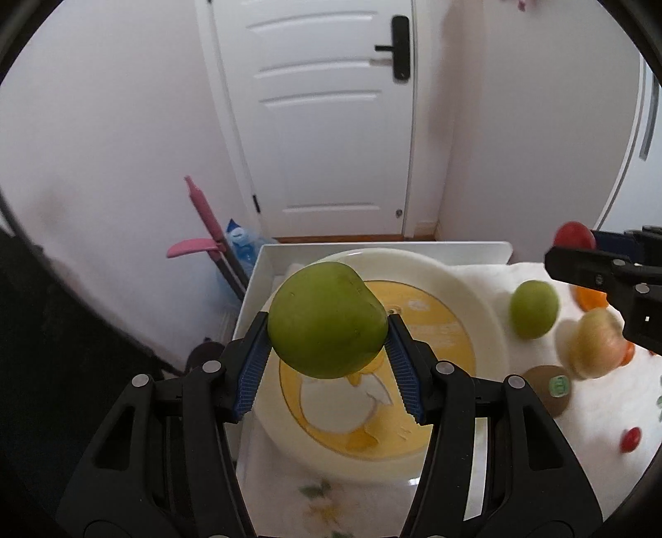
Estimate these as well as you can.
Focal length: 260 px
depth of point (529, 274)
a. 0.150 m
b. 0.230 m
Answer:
b. 0.230 m
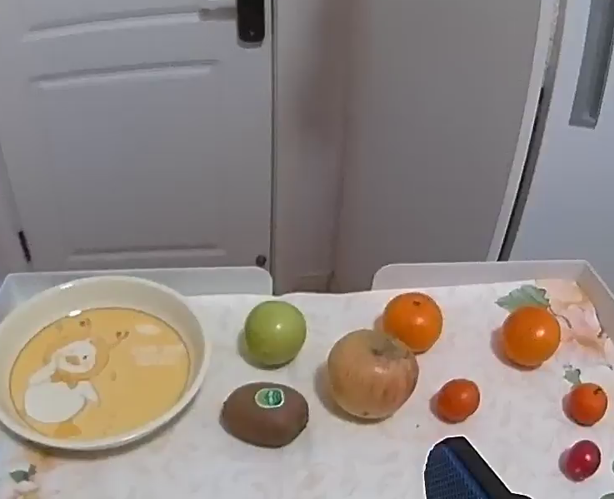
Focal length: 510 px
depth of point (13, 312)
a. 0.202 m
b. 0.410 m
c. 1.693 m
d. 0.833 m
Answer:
b. 0.410 m
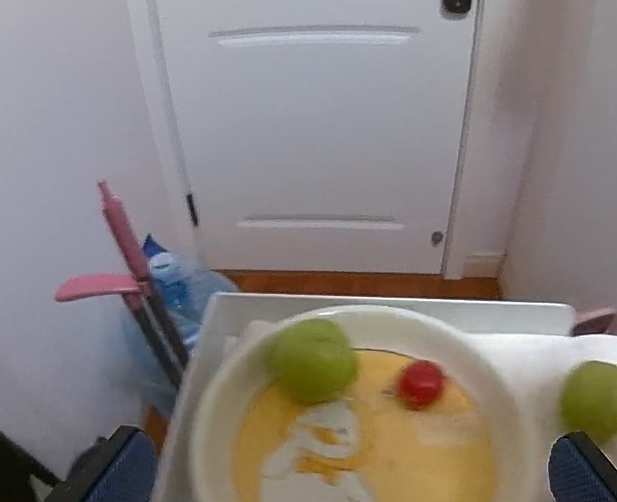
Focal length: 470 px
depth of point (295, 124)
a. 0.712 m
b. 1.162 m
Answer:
b. 1.162 m
